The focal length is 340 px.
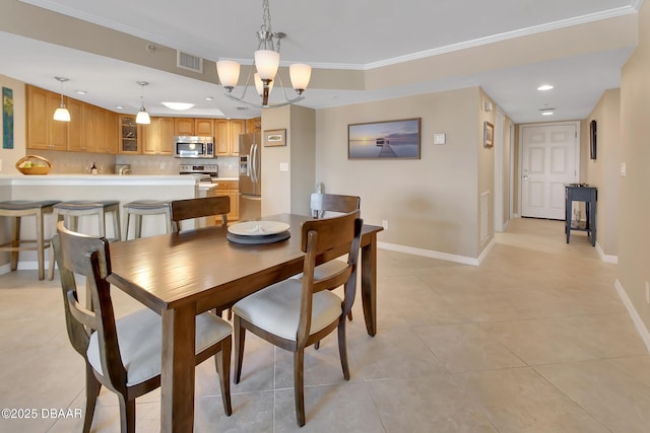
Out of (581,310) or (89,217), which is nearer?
(581,310)

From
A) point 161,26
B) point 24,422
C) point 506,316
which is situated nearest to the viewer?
point 24,422

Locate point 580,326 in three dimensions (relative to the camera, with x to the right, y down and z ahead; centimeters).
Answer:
(183, 79, 248)

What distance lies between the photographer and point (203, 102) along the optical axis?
16.7 ft

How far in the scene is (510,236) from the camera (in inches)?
223

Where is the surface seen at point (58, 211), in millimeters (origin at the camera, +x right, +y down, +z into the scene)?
(-2566, -49, 3320)

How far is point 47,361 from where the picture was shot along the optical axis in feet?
6.53

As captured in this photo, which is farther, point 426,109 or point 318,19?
point 426,109

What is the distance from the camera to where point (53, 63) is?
10.8 ft

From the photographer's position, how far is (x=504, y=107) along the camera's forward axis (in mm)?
5395

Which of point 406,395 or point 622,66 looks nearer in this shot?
point 406,395

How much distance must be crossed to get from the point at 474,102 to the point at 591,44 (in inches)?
47.5

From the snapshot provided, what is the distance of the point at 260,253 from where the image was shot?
5.40ft

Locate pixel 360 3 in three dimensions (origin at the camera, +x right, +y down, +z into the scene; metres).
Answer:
(0.27, -1.65, 2.66)

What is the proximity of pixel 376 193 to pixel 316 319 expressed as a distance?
11.4ft

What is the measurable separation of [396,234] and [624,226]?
2415 millimetres

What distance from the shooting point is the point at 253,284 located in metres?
1.39

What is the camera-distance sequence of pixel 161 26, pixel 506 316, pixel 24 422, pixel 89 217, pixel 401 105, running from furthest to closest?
1. pixel 401 105
2. pixel 89 217
3. pixel 161 26
4. pixel 506 316
5. pixel 24 422

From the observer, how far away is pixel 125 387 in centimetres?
120

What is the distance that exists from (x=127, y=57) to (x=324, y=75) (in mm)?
2043

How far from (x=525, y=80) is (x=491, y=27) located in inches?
37.2

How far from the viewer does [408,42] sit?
340 centimetres

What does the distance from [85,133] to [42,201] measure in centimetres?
241
